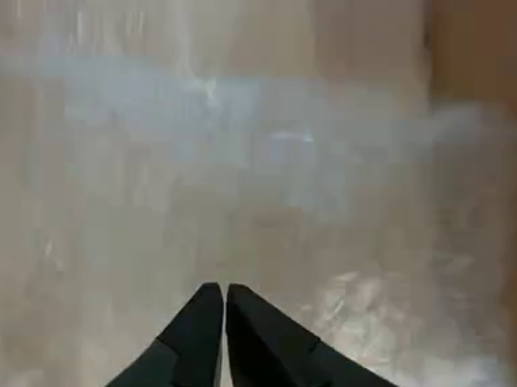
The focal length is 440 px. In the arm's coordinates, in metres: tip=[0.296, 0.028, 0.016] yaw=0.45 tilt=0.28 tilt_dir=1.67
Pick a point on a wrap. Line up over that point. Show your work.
Wrap: pixel (208, 220)
Where the gripper would land: (221, 286)
Gap right in the picture ≈ -0.004 m
Gap up in the picture ≈ 0.021 m
Picture right, in the arm's axes = (cos(yaw), sin(yaw)) = (cos(0.45), sin(0.45)) = (0.900, 0.435)
Picture up, in the arm's axes = (-sin(yaw), cos(yaw)) = (-0.435, 0.900)
Move = gap right * picture right + gap up * picture up = -0.004 * (0.900, 0.435) + 0.021 * (-0.435, 0.900) = (-0.013, 0.017) m
New position = tip + move = (0.296, 0.028) + (-0.013, 0.017) = (0.283, 0.045) m
Distance to move = sqrt((-0.013)^2 + 0.017^2) = 0.021 m
Lined up before the move (within 0.02 m)? 0.021 >= 0.02, so no
